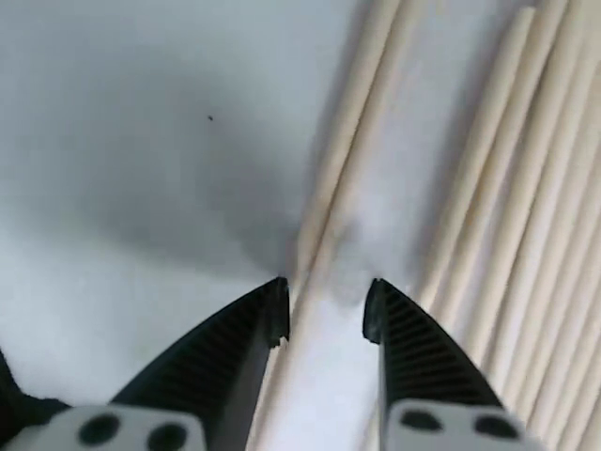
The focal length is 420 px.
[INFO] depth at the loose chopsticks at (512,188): 13.9 centimeters
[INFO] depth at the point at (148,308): 15.1 centimeters
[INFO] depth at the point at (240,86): 12.1 centimeters
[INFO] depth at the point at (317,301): 15.2 centimeters
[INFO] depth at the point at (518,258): 14.6 centimeters
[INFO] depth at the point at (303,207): 13.7 centimeters
